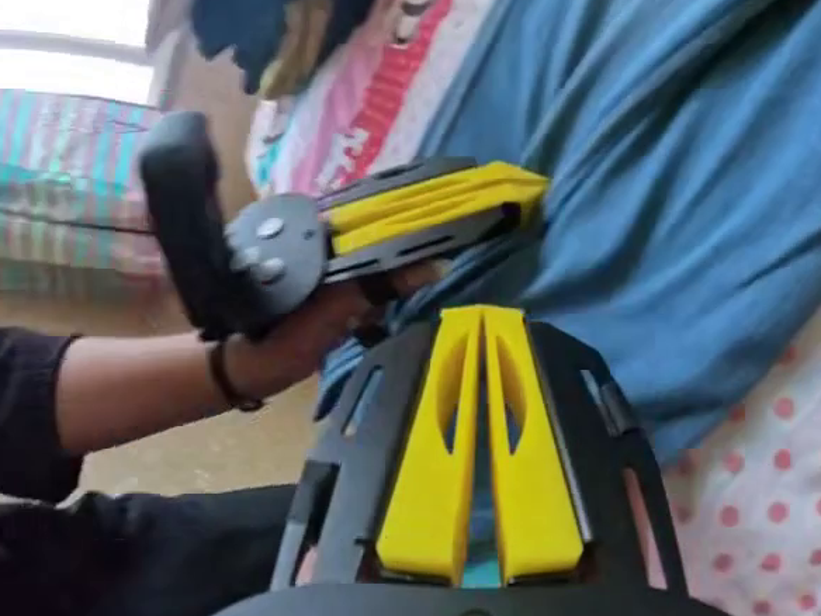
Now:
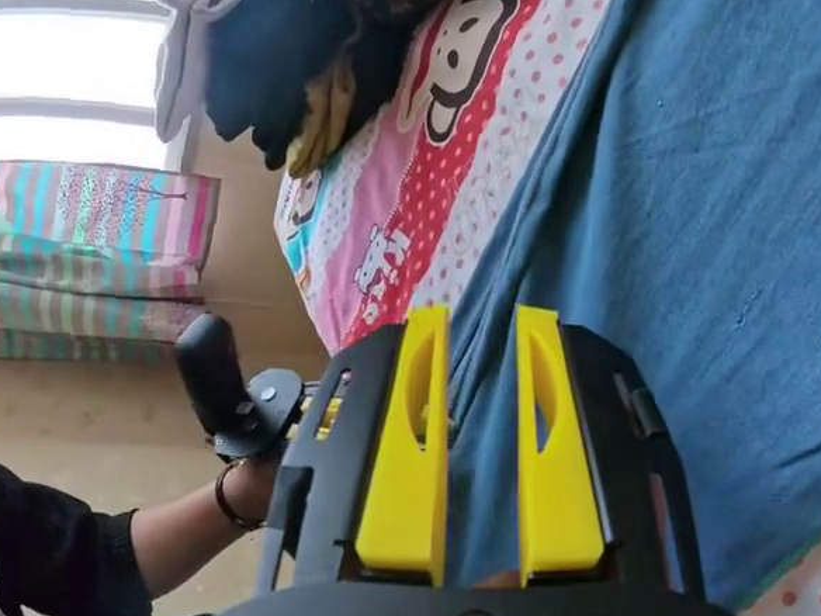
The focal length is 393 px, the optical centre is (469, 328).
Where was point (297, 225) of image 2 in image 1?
[267, 146]
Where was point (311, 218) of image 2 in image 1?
[281, 138]
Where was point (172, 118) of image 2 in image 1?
[159, 29]
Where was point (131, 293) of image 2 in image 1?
[101, 222]
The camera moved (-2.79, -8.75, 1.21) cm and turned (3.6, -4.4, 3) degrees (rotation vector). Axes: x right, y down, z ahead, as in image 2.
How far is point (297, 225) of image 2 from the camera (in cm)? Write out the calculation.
Match in image 1: (267, 146)
Lens distortion: too large to triangulate
Depth: about 65.0 cm
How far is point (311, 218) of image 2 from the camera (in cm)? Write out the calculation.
Match in image 1: (281, 138)
Lens distortion: too large to triangulate
Depth: about 61.4 cm
